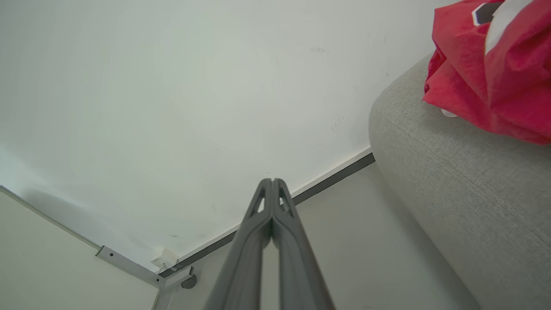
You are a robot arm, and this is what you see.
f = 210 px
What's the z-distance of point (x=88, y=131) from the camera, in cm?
66
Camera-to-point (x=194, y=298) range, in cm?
85
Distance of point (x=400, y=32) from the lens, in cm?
53
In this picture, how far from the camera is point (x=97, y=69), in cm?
56
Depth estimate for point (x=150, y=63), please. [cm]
56
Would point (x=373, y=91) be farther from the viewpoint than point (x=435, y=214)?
yes
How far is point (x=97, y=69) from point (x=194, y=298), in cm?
86
